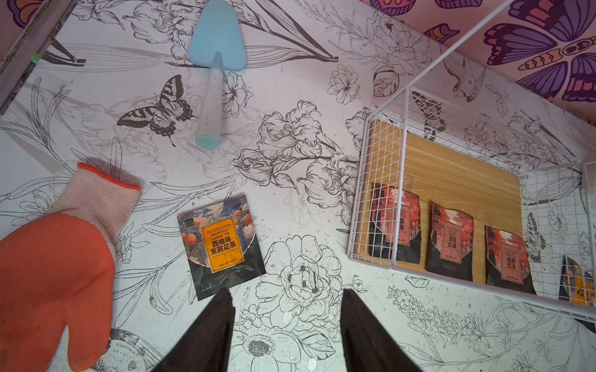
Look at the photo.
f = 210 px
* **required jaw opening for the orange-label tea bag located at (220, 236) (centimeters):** 4
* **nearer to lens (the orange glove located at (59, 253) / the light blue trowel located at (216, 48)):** orange glove
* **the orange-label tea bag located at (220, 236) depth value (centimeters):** 24
